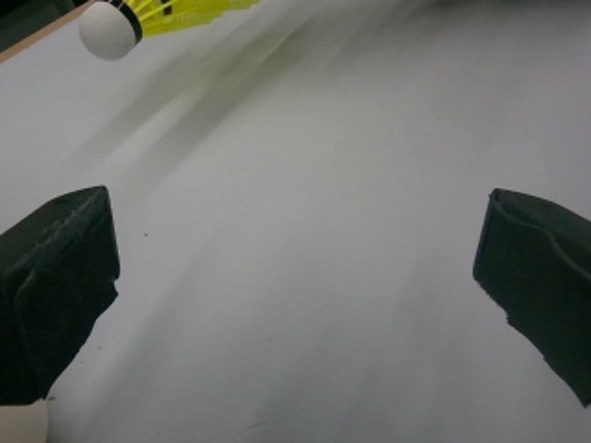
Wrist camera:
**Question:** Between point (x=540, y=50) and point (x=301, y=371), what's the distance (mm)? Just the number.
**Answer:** 223

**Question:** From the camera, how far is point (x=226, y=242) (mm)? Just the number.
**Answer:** 170

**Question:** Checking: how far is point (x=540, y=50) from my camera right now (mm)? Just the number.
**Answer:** 233

